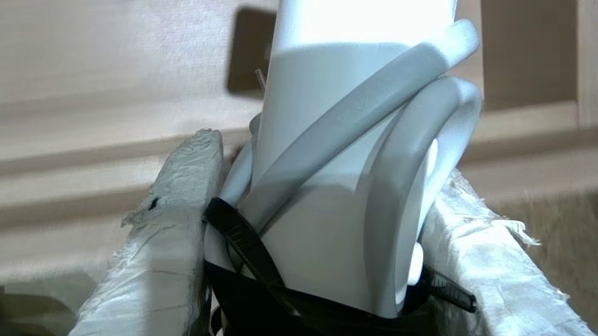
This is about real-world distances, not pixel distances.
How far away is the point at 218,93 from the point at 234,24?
0.058 meters

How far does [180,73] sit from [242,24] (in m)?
0.066

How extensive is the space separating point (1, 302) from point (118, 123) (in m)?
0.403

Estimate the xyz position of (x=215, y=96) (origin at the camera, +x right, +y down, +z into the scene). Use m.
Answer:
(-0.071, -0.060, 0.384)

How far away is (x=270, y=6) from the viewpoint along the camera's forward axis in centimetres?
38.5

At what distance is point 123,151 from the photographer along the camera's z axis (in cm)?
37.6

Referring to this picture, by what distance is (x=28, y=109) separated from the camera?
0.358 m

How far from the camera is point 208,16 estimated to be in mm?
376

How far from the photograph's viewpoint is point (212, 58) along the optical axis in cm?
38.0

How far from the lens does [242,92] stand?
387 millimetres

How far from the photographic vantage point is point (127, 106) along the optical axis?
0.372 m

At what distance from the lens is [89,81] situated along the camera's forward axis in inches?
14.32

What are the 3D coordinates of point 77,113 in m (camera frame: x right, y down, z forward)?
(-0.181, -0.044, 0.365)

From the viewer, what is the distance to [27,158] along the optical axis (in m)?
0.363

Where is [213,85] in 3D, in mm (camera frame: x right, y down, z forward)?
(-73, -69, 382)

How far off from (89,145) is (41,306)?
1.200 ft

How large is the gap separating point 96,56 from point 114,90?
30mm
